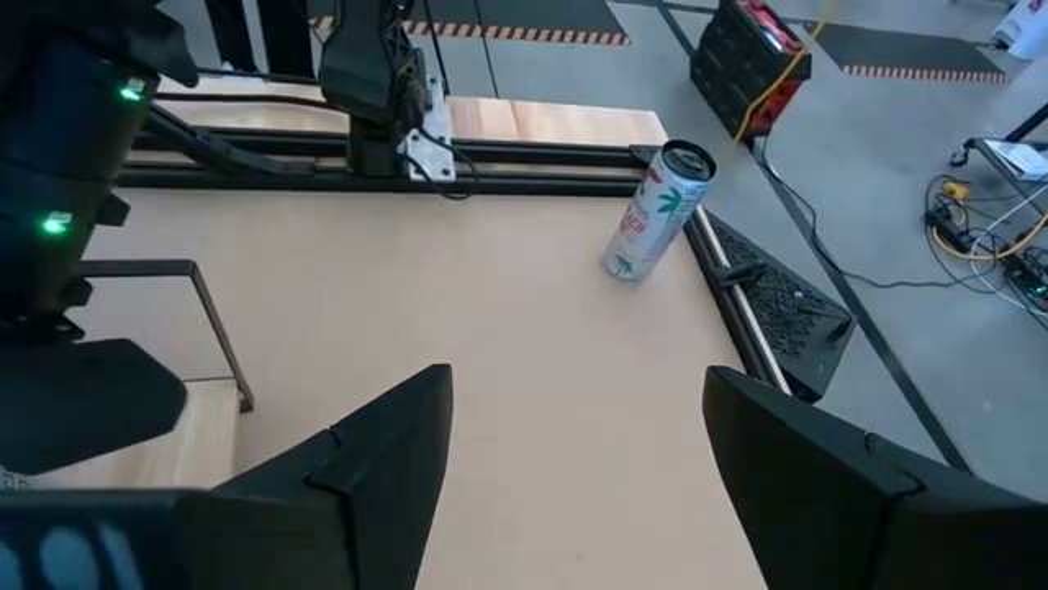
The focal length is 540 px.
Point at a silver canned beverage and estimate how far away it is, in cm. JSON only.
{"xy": [682, 169], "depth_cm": 47.8}
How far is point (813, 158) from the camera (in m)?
2.451
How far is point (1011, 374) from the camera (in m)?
1.962
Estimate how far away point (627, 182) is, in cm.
67.2
